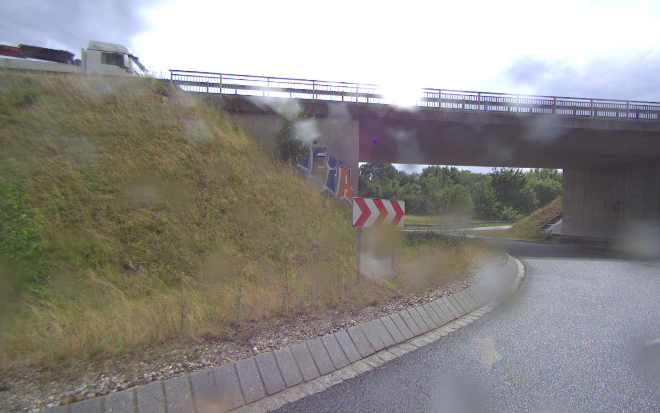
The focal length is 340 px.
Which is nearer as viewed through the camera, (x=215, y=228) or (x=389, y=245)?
(x=215, y=228)

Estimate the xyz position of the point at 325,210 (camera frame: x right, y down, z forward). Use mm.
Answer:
(-236, 36, 11523)

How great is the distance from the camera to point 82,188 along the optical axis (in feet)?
24.7

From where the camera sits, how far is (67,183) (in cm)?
776

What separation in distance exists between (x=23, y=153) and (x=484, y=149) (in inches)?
828

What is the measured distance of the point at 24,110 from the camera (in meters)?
10.2

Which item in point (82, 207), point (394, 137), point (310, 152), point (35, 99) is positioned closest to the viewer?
point (82, 207)

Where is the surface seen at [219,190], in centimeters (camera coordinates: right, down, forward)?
(-303, -49, 905)

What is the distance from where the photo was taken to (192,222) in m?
7.60

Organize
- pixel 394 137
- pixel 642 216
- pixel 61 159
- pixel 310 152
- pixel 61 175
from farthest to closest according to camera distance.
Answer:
pixel 642 216, pixel 394 137, pixel 310 152, pixel 61 159, pixel 61 175

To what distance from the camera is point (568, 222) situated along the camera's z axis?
1138 inches

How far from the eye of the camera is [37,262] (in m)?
5.63

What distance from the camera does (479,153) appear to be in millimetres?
22295

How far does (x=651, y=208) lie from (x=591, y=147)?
7425 millimetres

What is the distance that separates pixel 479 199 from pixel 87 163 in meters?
76.1

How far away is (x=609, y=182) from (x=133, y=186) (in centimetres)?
3146

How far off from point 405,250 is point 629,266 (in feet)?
21.9

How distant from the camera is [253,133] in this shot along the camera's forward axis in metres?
16.1

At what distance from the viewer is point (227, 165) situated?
10305 millimetres

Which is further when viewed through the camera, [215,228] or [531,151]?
[531,151]

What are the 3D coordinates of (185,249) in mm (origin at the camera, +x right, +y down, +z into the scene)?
(-2916, 777, 6722)

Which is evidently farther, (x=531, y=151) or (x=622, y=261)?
(x=531, y=151)

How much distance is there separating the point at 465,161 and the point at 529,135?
24.8 ft
